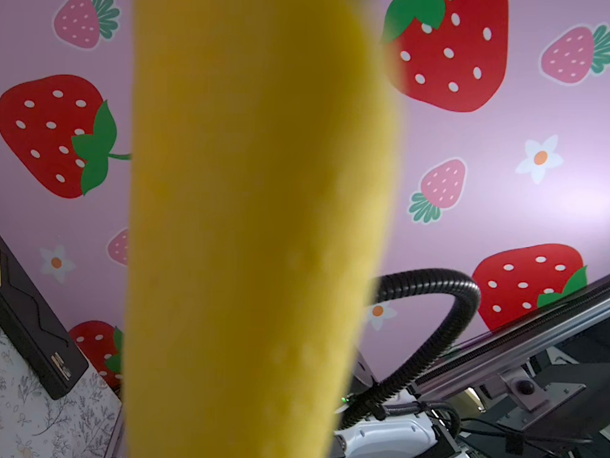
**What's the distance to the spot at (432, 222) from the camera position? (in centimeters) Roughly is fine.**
72 cm

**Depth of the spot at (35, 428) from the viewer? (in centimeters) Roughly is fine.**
41 cm

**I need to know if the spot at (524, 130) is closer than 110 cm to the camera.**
yep

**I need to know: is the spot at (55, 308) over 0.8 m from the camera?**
nope

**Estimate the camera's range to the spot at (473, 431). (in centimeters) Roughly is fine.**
63 cm

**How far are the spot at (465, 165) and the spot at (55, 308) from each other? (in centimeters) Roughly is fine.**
69 cm

